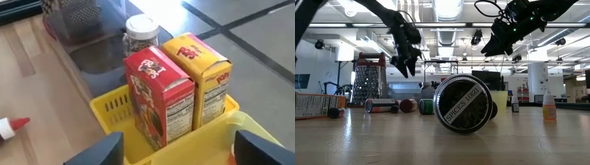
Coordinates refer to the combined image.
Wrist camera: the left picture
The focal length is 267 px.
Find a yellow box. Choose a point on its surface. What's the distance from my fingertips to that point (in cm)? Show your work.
Where the fingertips would meet: at (185, 144), depth ≈ 10.9 cm
Yellow box: at (202, 77), depth ≈ 25.8 cm
Forward = object depth - fingertip depth = 25.8 - 10.9 = 14.9 cm
Right of the fingertips ≈ 3.1 cm
Down from the fingertips ≈ -4.0 cm
Distance = √(forward² + right² + down²) = √(14.9² + 3.1² + (-4.0)²) = 15.7 cm
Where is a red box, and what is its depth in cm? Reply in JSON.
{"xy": [163, 97], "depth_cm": 24.8}
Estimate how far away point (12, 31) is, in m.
0.557
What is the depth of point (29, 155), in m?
0.347
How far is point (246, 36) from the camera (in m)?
1.987
